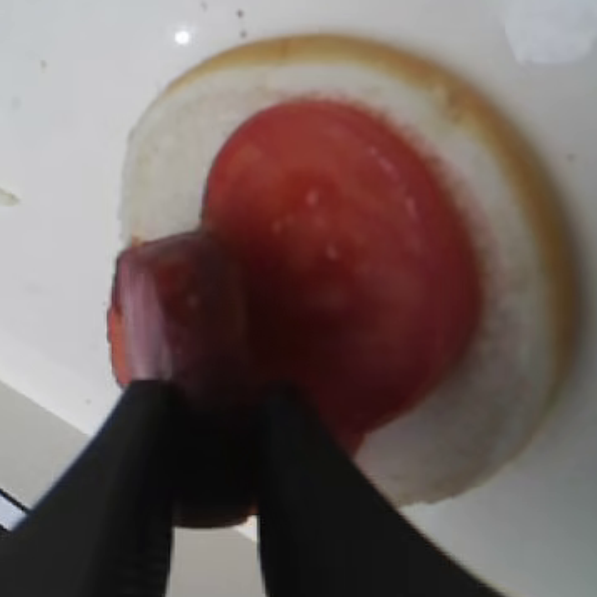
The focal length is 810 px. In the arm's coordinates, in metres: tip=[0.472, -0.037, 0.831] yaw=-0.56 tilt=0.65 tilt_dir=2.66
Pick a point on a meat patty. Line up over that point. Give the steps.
Meat patty: at (180, 306)
Going straight down, the gripper lands at: (214, 446)
Gap right in the image ≈ -0.006 m
Gap up in the image ≈ 0.021 m
Image right, in the arm's axes = (cos(yaw), sin(yaw)) = (cos(-0.56), sin(-0.56)) = (0.847, -0.531)
Image up, in the arm's axes = (-sin(yaw), cos(yaw)) = (0.531, 0.847)
Move = gap right × image right + gap up × image up = -0.006 × (0.847, -0.531) + 0.021 × (0.531, 0.847) = (0.006, 0.021) m
Goal = tip + move = (0.472, -0.037) + (0.006, 0.021) = (0.478, -0.016) m
Length of the move = √(0.006² + 0.021²) = 0.022 m
Lined up before moving (within 0.02 m)? 0.022 ≥ 0.02, so no
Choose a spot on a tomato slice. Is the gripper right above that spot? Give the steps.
Tomato slice: at (344, 265)
Going straight down, the gripper lands at: (214, 446)
Gap right in the image ≈ 0.002 m
Gap up in the image ≈ 0.017 m
Image right, in the arm's axes = (cos(yaw), sin(yaw)) = (cos(-0.56), sin(-0.56)) = (0.847, -0.531)
Image up, in the arm's axes = (-sin(yaw), cos(yaw)) = (0.531, 0.847)
Move = gap right × image right + gap up × image up = 0.002 × (0.847, -0.531) + 0.017 × (0.531, 0.847) = (0.011, 0.013) m
Goal = tip + move = (0.472, -0.037) + (0.011, 0.013) = (0.483, -0.024) m
Length of the move = √(0.011² + 0.013²) = 0.017 m
Lined up (within 0.02 m)? 0.017 < 0.02, so yes
